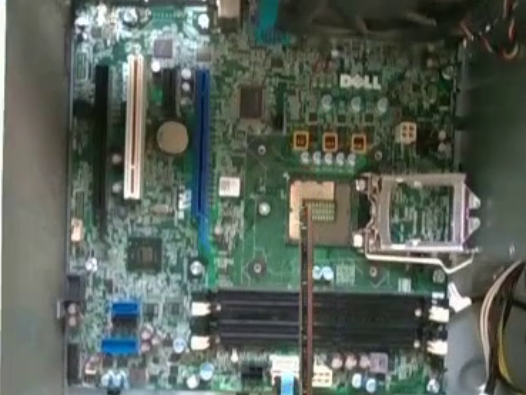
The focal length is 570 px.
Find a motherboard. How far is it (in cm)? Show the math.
Pixel: (220, 127)
Opposite edges: (69, 187), (463, 196)
Span in pixels = sqrt((463 - 69)^2 + (196 - 187)^2) = 394 px
True span: about 24.6 cm
Depth = focal length * true span / span in pixels = 570 * 24.6 / 394 = 35.6 cm
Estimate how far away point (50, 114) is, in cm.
32.7
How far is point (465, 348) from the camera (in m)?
0.382
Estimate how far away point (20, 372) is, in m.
0.293
